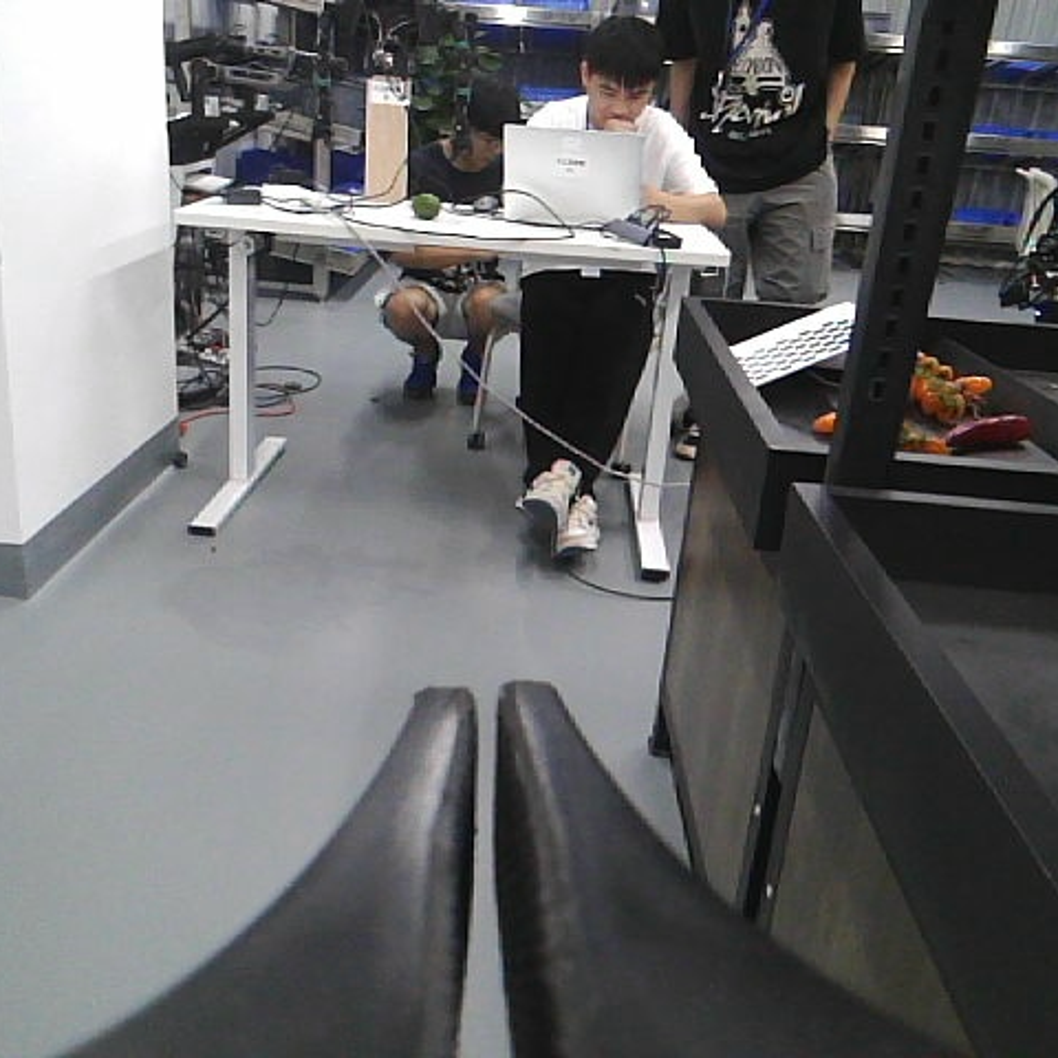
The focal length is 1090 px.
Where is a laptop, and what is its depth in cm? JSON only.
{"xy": [571, 177], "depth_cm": 249.3}
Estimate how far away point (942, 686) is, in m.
0.62
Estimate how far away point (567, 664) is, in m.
2.21
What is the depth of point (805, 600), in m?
0.85
